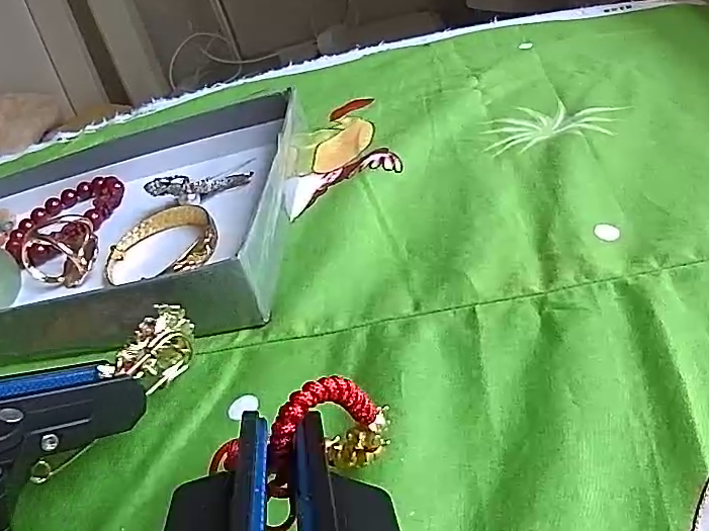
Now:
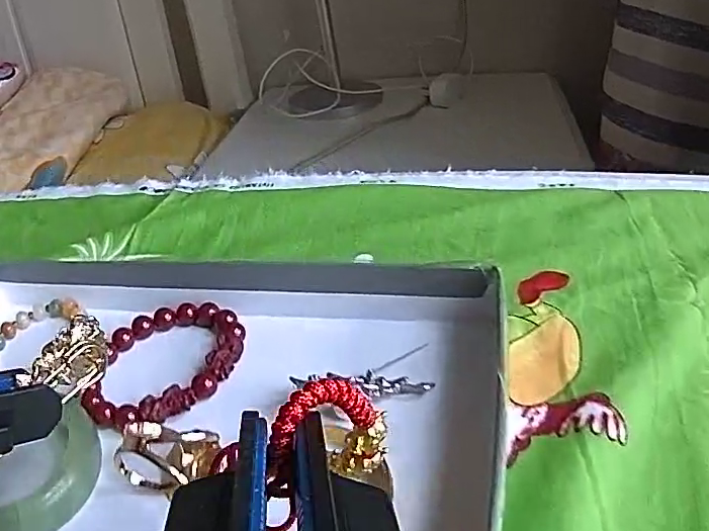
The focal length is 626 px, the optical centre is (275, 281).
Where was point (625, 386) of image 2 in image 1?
[403, 140]
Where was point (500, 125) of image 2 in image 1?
hidden
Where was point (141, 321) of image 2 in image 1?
[51, 202]
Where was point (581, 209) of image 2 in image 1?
[393, 61]
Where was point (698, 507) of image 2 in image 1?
[464, 193]
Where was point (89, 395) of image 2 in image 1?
[13, 249]
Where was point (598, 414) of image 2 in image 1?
[376, 158]
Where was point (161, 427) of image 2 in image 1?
[61, 249]
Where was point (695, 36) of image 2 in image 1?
out of view
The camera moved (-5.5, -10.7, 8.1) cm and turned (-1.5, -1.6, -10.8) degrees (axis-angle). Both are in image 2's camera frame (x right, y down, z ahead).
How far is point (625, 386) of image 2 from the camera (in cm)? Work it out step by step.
Match in image 1: (403, 140)
Lens distortion: too large to triangulate
Estimated depth ≈ 22.3 cm
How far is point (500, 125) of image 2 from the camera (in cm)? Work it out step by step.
Match in image 1: hidden, so can't triangulate
Estimated depth ≈ 78.6 cm
